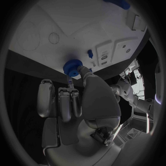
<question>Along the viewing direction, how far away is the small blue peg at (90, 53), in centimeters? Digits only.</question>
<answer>12.6</answer>
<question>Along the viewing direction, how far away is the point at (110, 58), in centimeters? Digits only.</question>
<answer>17.6</answer>
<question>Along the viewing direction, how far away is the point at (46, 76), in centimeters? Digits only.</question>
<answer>18.7</answer>
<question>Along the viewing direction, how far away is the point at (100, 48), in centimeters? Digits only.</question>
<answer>11.7</answer>
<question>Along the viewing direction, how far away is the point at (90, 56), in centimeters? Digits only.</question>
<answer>12.9</answer>
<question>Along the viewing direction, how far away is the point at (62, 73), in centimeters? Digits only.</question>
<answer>20.8</answer>
